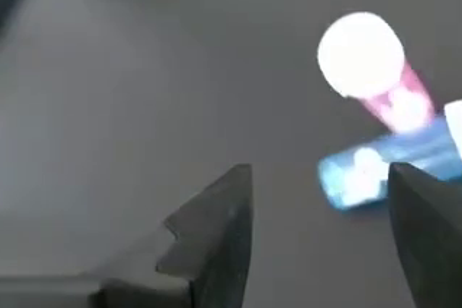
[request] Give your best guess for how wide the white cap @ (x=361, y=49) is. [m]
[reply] 0.027
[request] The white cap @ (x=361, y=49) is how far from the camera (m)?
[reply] 0.157
